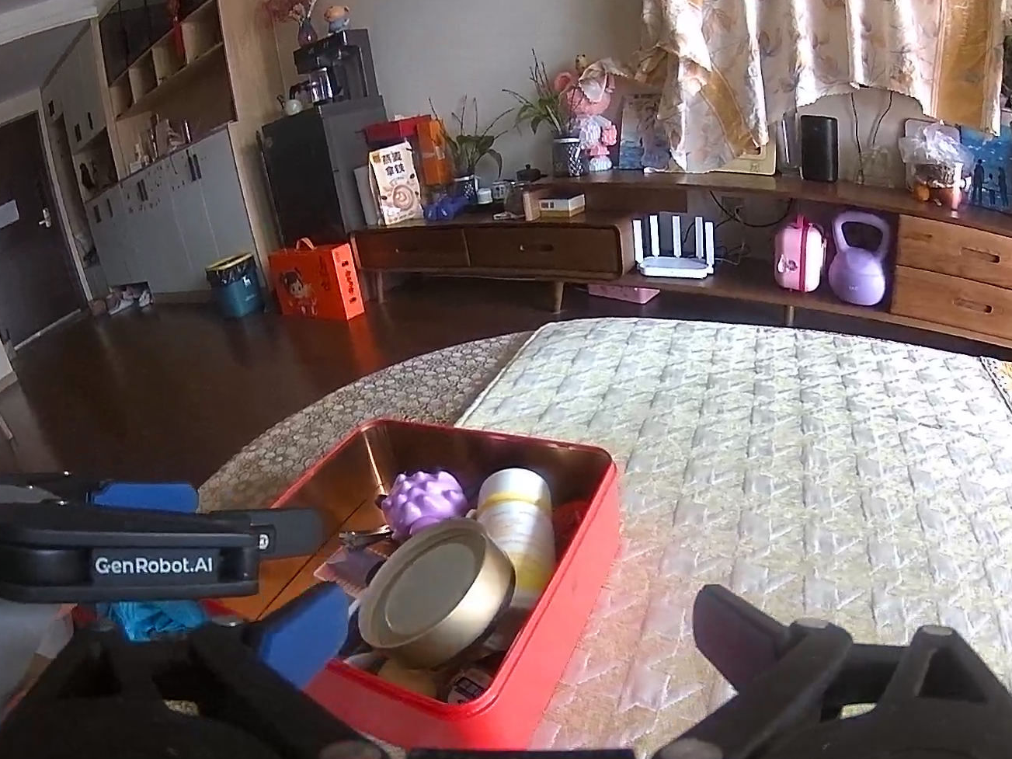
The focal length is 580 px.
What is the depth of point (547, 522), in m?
0.32
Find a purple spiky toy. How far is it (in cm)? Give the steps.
Location: (427, 501)
Endpoints: (384, 515), (459, 483)
Apparent size = sqrt((459 - 384)^2 + (515 - 483)^2) = 82 px
Real size: about 4.9 cm
Distance from the camera = focal length * real size / apparent size = 580 * 4.9 / 82 = 34.7 cm
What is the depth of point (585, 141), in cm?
174.0
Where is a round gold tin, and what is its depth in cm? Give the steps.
Location: (438, 600)
Endpoints: (381, 654), (491, 539)
Apparent size = sqrt((491 - 381)^2 + (654 - 539)^2) = 159 px
Real size: about 7.0 cm
Distance from the camera = focal length * real size / apparent size = 580 * 7.0 / 159 = 25.5 cm
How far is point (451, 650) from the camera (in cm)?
23.0
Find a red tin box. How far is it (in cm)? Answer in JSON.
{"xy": [575, 547], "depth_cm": 27.1}
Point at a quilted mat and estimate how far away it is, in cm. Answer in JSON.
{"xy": [807, 469], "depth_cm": 38.6}
